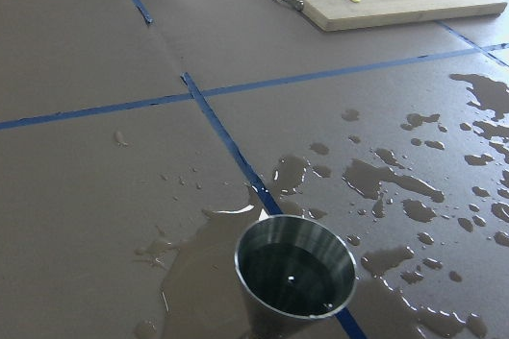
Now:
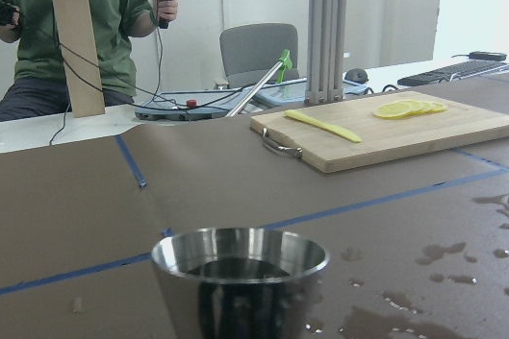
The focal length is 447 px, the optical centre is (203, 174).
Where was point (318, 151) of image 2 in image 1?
[320, 7]
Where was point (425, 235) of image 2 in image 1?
[409, 104]
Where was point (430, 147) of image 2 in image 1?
[419, 17]
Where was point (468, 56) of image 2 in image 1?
out of view
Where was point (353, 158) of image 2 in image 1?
[352, 20]
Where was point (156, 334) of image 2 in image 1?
[197, 169]
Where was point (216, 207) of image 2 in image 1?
[228, 55]
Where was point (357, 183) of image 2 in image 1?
[353, 46]
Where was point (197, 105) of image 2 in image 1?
out of view
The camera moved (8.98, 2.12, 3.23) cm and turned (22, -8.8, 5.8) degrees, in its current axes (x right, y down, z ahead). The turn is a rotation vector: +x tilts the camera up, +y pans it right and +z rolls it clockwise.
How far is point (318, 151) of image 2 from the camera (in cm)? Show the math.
Match in image 1: (320, 7)
Lens distortion: small
Corrected for the turn = (320, 7) rotated by (-22, 8.8, -5.8) degrees = (378, 168)
Parallax in x = 378 - 318 = 60 px
Pixels from centre = 378 - 203 = 175 px
Depth = (focal length * move right - pixels from centre * move ahead) / parallax = (447 * 8.98 - 175 * 3.23) / 60 = (4014.06 - 565.25) / 60 = 3448.81 / 60 = 57.5 cm
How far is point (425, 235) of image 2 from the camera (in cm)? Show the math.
Match in image 1: (409, 104)
Lens distortion: small
Corrected for the turn = (409, 104) rotated by (-22, 8.8, -5.8) degrees = (501, 253)
Parallax in x = 501 - 425 = 76 px
Pixels from centre = 501 - 203 = 298 px
Depth = (focal length * move right - pixels from centre * move ahead) / parallax = (447 * 8.98 - 298 * 3.23) / 76 = (4014.06 - 962.54) / 76 = 3051.52 / 76 = 40.2 cm
